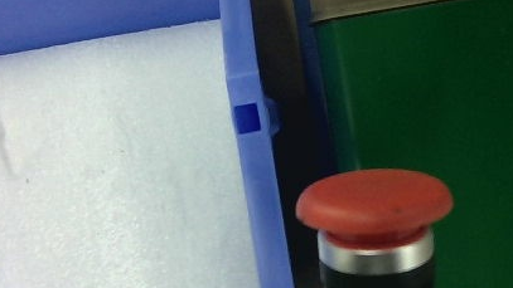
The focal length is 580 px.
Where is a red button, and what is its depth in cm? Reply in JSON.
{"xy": [373, 206], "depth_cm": 15.2}
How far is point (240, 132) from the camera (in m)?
0.207
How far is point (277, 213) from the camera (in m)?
0.209
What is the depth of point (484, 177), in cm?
27.4
